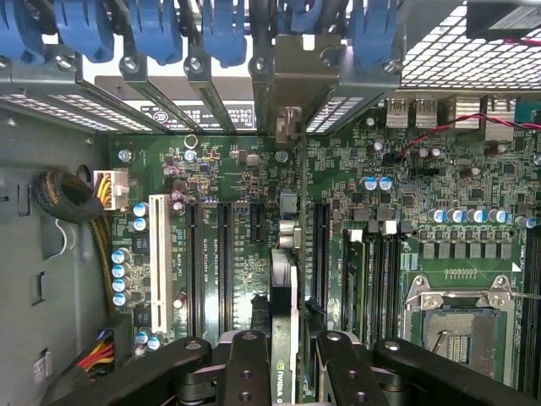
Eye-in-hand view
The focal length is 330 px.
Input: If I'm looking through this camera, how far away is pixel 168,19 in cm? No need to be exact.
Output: 9 cm
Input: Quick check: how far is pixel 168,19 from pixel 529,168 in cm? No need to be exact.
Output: 24 cm
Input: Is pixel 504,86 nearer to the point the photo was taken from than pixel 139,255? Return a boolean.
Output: true
